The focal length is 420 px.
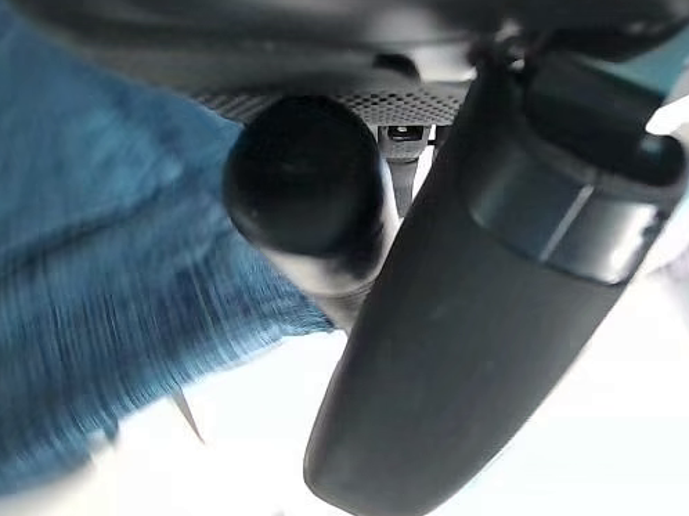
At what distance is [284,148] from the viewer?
7.1cm

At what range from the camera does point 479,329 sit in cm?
5.3

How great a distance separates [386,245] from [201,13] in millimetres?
49

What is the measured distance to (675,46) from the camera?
45mm

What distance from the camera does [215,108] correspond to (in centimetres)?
8.2

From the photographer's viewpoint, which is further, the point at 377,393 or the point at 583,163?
the point at 377,393

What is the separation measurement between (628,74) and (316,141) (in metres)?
0.044

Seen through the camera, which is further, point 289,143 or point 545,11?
point 289,143

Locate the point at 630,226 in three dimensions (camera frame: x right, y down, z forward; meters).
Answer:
(0.033, -0.004, 0.047)

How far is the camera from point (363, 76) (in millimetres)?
64

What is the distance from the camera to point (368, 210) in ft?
0.239

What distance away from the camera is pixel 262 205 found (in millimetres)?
71

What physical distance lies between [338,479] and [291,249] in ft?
0.145

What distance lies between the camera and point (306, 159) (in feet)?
0.228

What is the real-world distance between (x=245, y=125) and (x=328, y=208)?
0.026 meters

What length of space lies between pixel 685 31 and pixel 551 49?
1.5 cm

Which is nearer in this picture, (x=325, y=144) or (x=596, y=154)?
(x=596, y=154)

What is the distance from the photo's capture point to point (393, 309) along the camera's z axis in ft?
0.218

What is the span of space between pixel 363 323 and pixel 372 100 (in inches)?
1.55

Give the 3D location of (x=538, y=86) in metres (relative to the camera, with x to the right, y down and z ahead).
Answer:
(0.021, -0.019, 0.045)

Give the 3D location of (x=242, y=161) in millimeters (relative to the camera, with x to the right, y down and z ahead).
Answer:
(-18, -17, 74)
